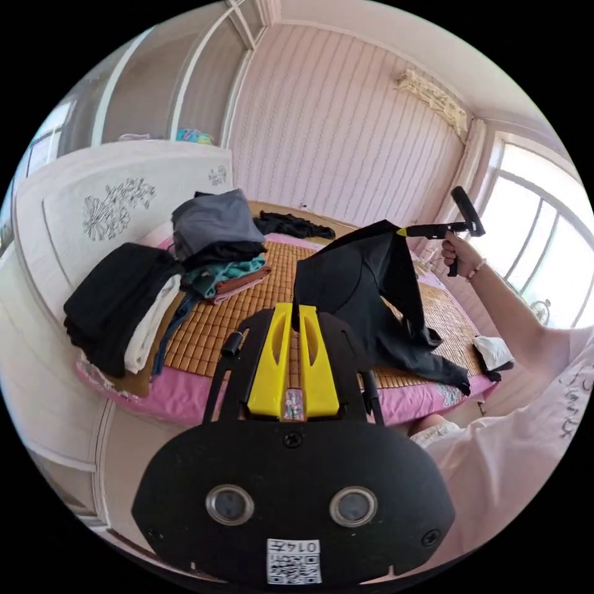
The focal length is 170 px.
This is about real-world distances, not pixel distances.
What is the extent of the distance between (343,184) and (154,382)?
242.3 cm

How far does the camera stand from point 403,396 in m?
0.505

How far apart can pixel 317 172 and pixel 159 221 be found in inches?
70.78

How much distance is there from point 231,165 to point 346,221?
5.326 feet

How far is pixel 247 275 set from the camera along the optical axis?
64.8 cm

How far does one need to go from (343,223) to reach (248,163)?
4.564 ft

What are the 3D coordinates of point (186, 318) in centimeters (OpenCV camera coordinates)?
(-39.5, 5.7, 52.9)

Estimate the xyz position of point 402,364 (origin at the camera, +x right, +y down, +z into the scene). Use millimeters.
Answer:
(362, 221, 534)

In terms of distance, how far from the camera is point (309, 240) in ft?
4.261

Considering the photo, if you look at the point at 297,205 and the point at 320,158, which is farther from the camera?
the point at 297,205

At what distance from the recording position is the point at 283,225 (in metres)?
1.246

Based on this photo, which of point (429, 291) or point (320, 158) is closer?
point (429, 291)

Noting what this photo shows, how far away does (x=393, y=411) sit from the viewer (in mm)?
470

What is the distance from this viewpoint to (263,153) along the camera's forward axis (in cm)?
155.5

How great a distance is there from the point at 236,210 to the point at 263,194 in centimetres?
164.4

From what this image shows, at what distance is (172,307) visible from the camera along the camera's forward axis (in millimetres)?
446

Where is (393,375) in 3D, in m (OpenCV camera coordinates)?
(0.345, 0.270, 0.561)

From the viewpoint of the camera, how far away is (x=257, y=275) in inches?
27.92

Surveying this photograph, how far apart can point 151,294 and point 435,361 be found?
1.018 metres

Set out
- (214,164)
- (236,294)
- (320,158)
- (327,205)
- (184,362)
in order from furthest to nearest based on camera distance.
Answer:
(327,205) > (320,158) > (214,164) > (236,294) > (184,362)

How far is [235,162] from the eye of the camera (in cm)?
159.2

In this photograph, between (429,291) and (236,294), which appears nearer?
(236,294)

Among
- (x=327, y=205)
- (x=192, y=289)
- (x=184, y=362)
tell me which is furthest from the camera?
(x=327, y=205)
